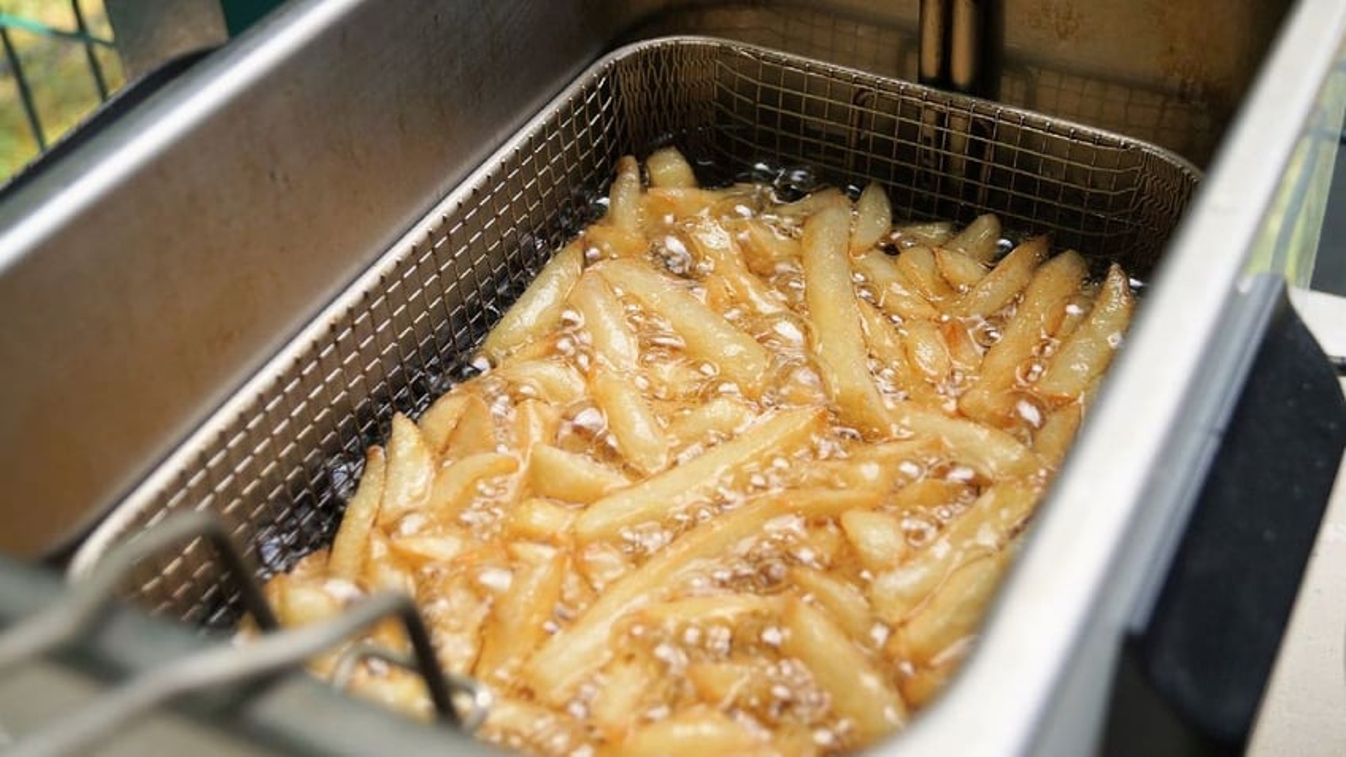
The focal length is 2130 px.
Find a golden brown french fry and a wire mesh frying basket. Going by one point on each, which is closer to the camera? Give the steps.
Golden brown french fry: at (696, 475), depth ≈ 48.5 cm
Wire mesh frying basket: at (540, 205), depth ≈ 57.3 cm
Depths: 48.5 < 57.3
Closer to the camera: golden brown french fry
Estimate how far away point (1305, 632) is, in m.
0.54
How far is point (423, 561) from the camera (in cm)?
48.0
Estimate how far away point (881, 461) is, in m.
0.49
